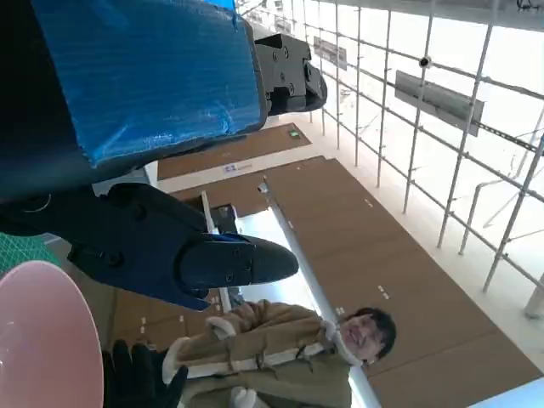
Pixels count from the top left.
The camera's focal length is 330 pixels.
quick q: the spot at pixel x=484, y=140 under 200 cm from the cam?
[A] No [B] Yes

A

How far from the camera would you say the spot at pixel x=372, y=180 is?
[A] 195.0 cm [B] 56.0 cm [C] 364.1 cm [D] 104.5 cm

C

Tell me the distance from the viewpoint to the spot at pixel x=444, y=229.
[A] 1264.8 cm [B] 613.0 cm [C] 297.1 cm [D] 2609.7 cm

C

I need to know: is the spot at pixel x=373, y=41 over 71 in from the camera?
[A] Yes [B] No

A

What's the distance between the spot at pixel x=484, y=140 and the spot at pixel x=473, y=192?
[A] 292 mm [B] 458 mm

B

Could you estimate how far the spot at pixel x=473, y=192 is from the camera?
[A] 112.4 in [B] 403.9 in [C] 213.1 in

A

